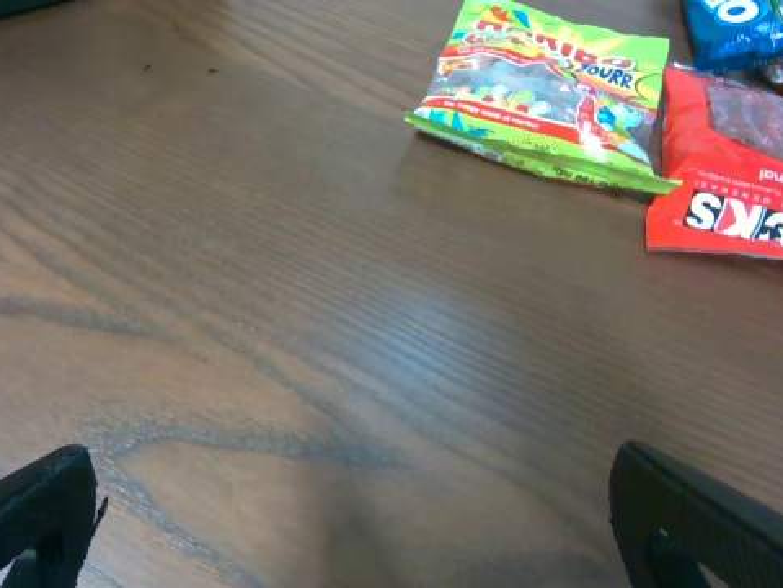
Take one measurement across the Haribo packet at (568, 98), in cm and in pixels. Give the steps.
Physical size ≈ 13.2 cm
Edge pixels: (437, 66), (654, 120)
Size in the image = √((654 − 437)² + (120 − 66)²) = 224 px
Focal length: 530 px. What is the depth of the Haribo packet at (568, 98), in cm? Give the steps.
Depth = focal length × physical size / size in the image = 530 × 13.2 / 224 = 31.2 cm
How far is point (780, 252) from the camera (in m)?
0.257
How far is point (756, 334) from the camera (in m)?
0.252
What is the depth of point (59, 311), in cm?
21.7
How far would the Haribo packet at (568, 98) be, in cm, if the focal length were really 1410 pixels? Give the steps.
Depth = focal length × physical size / size in the image = 1410 × 13.2 / 224 = 83.1 cm
